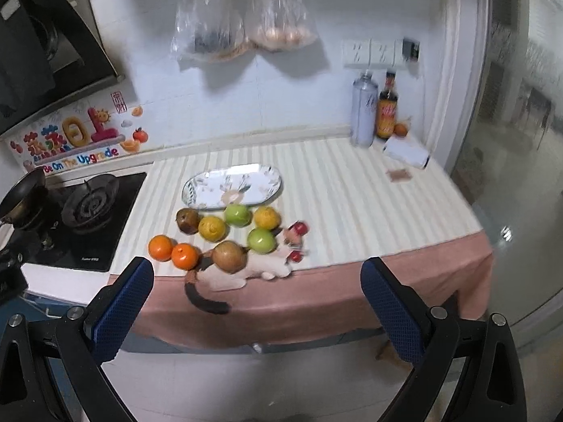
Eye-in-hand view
### Quick one: the brown fruit at (230,256) wider than 10 centimeters? Reply YES or NO.
NO

### To get to the brown fruit at (230,256), does the oval plate at (250,185) need to travel up or down in the frame?
down

